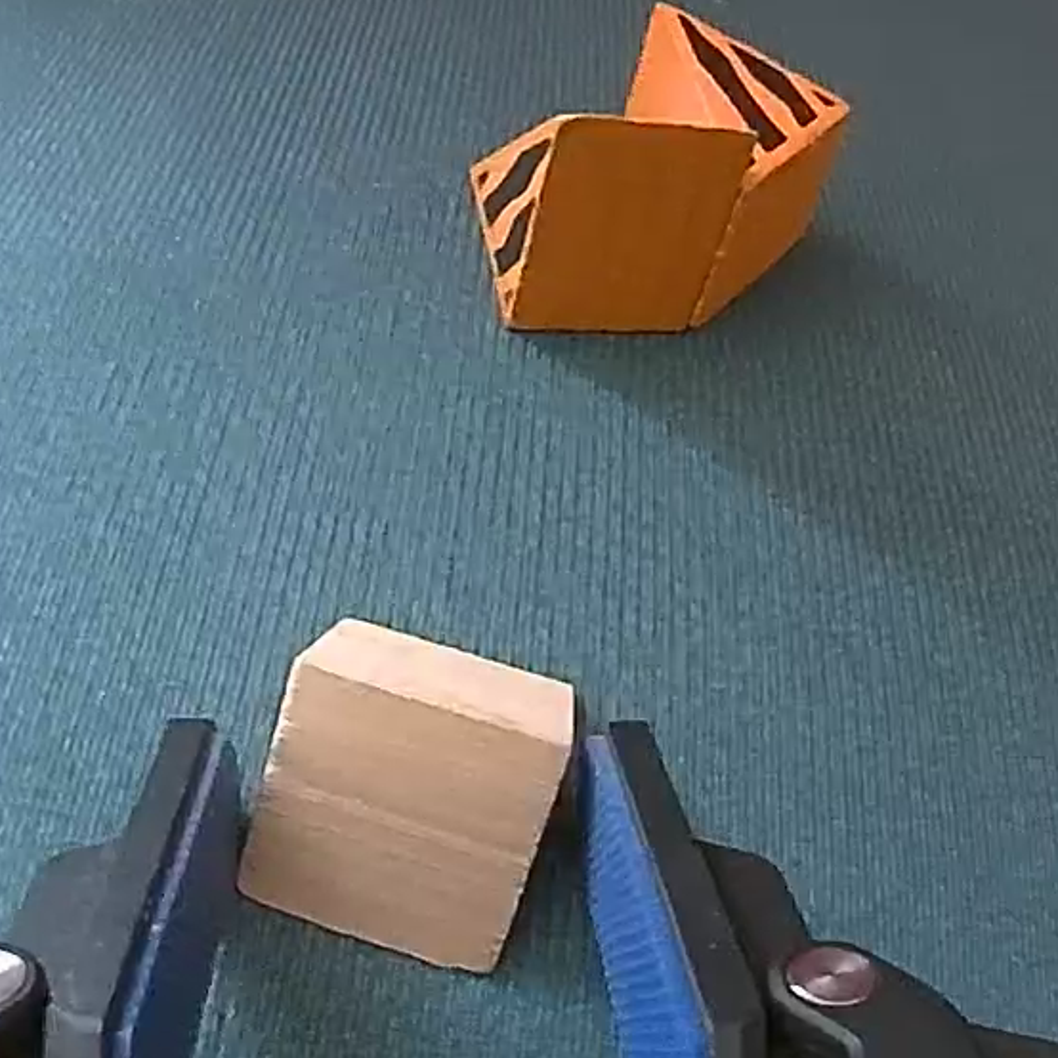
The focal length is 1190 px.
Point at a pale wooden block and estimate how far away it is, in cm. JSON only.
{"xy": [415, 764], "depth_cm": 11.5}
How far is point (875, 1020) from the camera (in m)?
0.072
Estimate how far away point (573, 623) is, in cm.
14.8
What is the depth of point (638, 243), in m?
0.169
